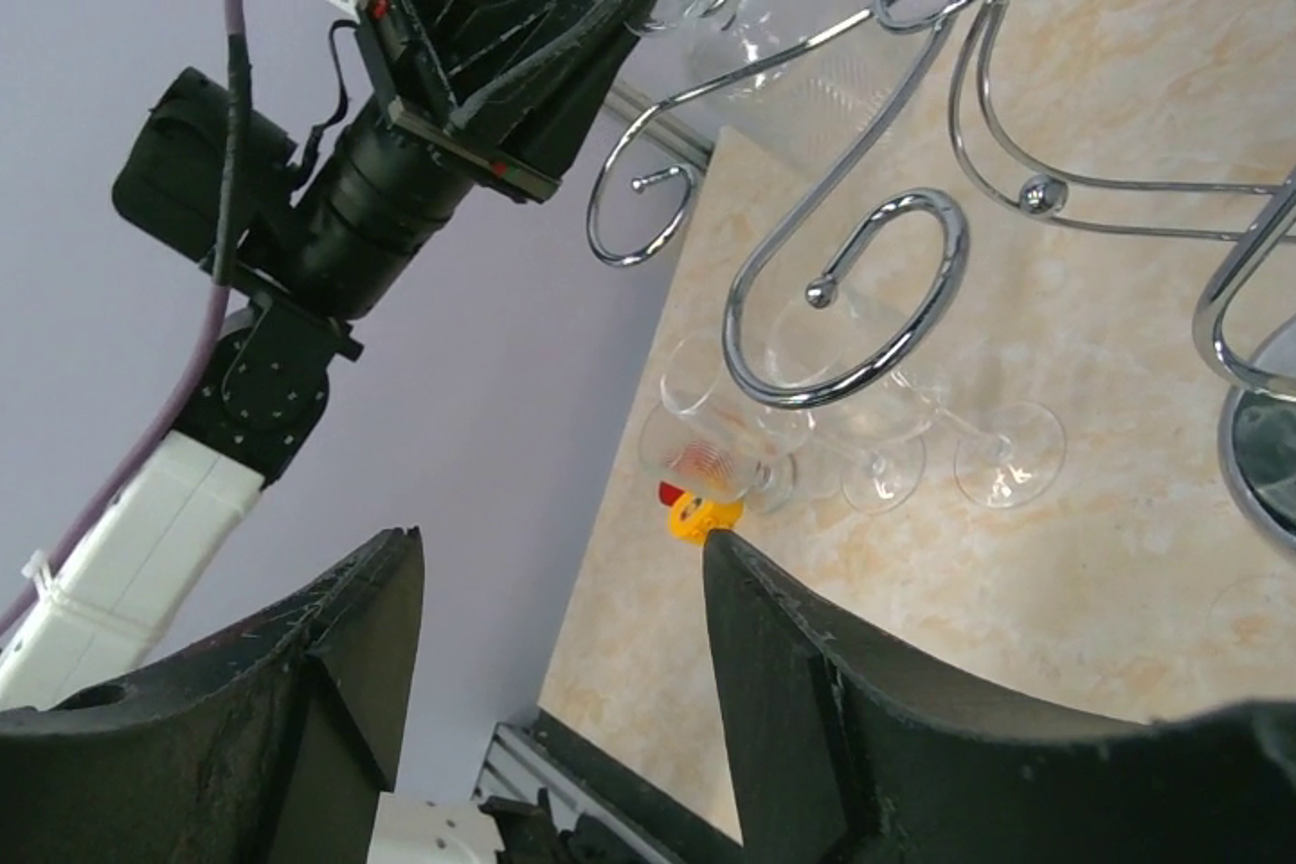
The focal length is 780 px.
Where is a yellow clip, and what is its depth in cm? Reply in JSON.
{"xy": [697, 513], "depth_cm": 66.1}
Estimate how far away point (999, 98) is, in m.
0.583
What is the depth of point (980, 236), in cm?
55.2
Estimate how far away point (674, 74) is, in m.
0.878
